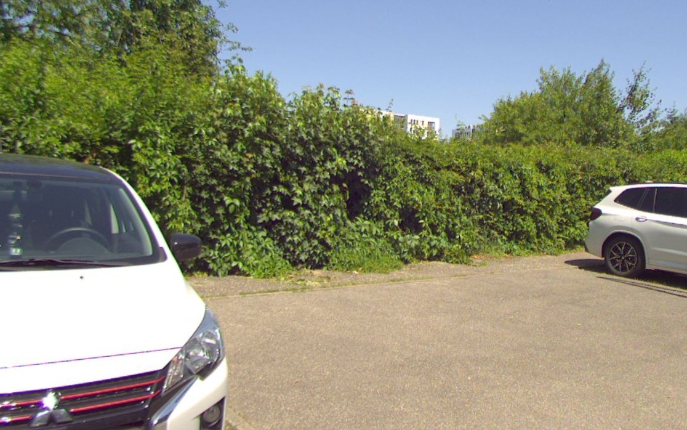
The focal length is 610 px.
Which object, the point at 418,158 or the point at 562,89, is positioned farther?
the point at 562,89

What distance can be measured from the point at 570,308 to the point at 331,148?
417cm

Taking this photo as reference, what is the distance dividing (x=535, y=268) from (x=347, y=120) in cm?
403

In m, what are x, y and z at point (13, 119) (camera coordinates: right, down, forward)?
(-3.62, -1.01, 6.99)

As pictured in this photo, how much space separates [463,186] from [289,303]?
581 cm

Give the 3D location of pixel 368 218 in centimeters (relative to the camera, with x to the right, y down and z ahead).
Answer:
(44, 6, 1039)

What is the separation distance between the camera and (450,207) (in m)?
11.1

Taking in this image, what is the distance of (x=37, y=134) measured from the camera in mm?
6836

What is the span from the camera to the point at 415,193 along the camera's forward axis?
405 inches

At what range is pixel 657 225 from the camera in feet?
32.6

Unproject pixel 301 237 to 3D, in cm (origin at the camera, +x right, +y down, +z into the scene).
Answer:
(-58, 31, 877)

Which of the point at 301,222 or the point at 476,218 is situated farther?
the point at 476,218

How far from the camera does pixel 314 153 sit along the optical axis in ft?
30.1

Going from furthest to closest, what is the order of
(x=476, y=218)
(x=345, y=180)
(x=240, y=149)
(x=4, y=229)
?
(x=476, y=218)
(x=345, y=180)
(x=240, y=149)
(x=4, y=229)

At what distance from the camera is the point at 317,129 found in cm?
931

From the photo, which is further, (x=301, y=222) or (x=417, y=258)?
(x=417, y=258)

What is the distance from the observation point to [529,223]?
1227 cm

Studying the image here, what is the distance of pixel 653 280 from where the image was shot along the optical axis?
31.9 ft

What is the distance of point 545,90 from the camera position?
1874 cm

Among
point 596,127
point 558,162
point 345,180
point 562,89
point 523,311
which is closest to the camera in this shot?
point 523,311

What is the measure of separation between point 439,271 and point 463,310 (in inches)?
107

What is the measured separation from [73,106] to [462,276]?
5.67 metres

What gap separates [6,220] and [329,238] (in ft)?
15.7
